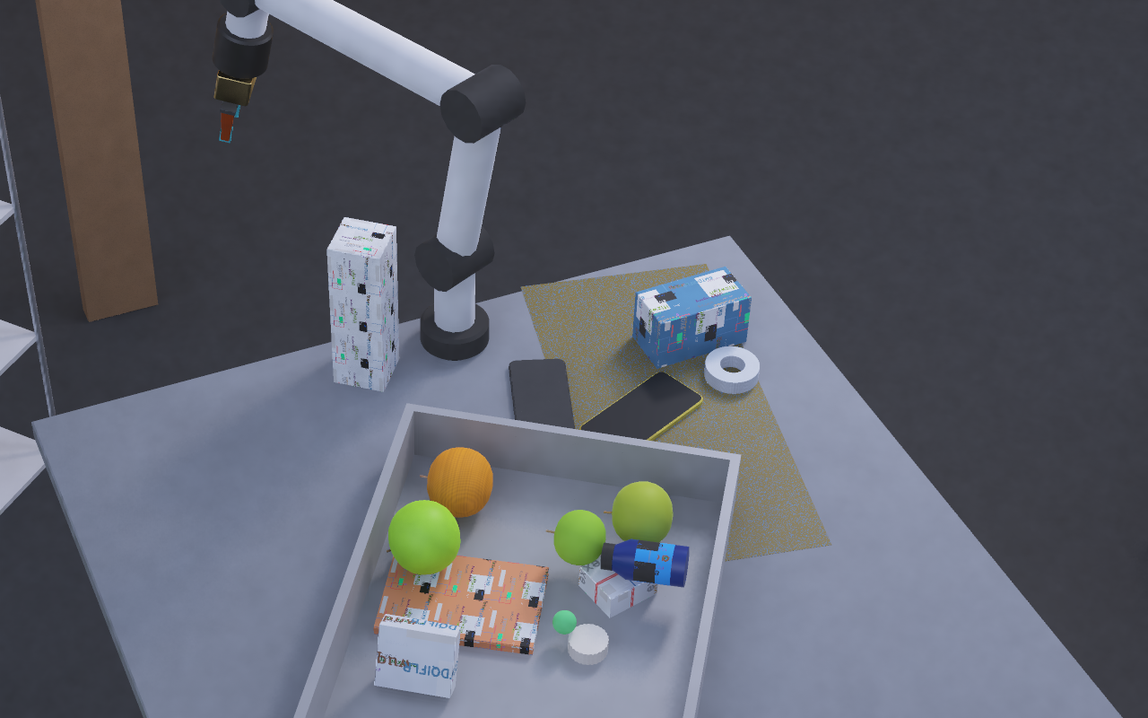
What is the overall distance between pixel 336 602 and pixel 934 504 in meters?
0.733

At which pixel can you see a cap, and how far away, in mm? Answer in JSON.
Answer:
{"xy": [587, 644], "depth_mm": 2295}

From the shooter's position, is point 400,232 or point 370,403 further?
point 400,232

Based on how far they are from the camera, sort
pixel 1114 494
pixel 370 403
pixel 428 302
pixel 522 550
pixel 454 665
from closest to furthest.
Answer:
1. pixel 454 665
2. pixel 522 550
3. pixel 370 403
4. pixel 1114 494
5. pixel 428 302

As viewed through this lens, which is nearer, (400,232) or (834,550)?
(834,550)

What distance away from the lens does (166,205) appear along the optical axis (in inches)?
166.24

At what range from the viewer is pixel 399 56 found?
2.462 metres

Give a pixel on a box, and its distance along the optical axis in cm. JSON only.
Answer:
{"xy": [691, 317], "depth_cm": 263.3}

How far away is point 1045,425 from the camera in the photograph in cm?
383.4

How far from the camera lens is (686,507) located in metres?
2.481

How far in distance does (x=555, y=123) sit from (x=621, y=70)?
0.830 ft

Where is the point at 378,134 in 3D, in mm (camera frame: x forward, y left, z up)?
(4430, 413, 474)

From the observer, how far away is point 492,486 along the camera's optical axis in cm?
249.4

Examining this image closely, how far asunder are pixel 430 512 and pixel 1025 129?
256.2 centimetres

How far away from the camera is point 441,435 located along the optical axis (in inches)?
98.44

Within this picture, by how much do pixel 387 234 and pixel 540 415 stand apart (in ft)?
0.960

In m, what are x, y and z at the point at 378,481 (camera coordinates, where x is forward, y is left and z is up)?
(2.499, 0.233, -0.146)

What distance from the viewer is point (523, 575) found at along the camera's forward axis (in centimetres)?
237.5

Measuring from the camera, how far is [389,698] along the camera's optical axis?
2.251 meters
